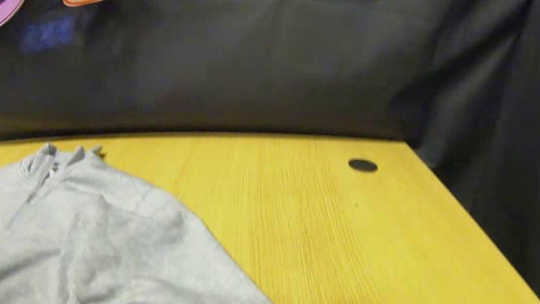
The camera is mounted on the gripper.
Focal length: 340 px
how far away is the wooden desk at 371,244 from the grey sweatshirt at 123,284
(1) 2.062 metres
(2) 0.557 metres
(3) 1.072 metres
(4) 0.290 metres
4
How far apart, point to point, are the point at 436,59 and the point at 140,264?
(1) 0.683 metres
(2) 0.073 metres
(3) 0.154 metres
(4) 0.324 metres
1
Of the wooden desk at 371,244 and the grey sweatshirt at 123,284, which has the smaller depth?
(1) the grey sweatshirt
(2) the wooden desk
1
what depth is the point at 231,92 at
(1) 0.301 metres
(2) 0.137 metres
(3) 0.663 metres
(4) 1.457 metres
3
